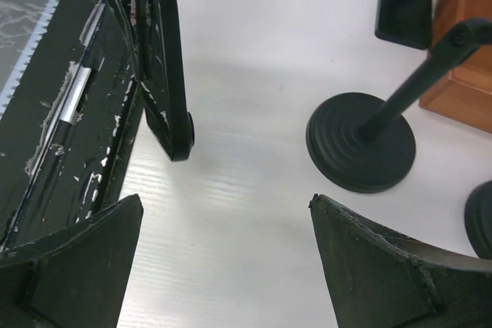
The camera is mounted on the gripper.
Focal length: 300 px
### How much does the wrist need to advance for the fingertips to be even with the stand @ (359,138)? Answer in a sentence.
To be level with the stand @ (359,138), the gripper must still advance 132 mm.

### how far sideways is the stand @ (359,138) from the tool tip
Answer in a sentence.
The left/right displacement of the stand @ (359,138) relative to the tool tip is 133 mm to the right.

